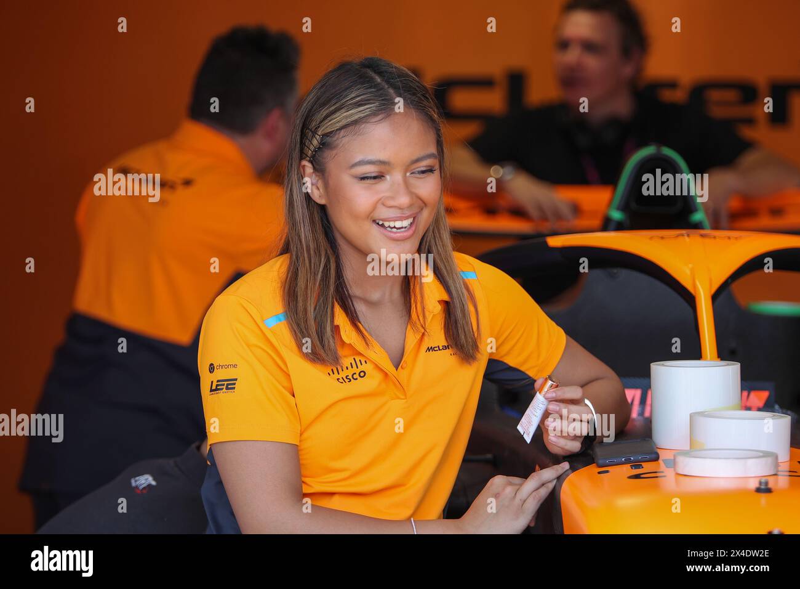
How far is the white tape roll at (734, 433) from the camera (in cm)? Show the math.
Edges: (689, 429), (790, 438)
Actual size ≈ 11.8 cm
Apparent size = √((790 - 689)² + (438 - 429)²) = 101 px
Focal length ≈ 2110 px
Distance = focal length · actual size / apparent size = 2110 · 11.8 / 101 = 246.5 cm
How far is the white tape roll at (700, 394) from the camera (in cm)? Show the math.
Edges: (650, 405), (740, 405)
Actual size ≈ 10.9 cm
Apparent size = 740 - 650 = 90 px
Distance = focal length · actual size / apparent size = 2110 · 10.9 / 90 = 255.5 cm
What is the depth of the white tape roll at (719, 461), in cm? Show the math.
Edges: (673, 463), (778, 463)
Actual size ≈ 11.9 cm
Apparent size = 778 - 673 = 105 px
Distance = focal length · actual size / apparent size = 2110 · 11.9 / 105 = 239.1 cm
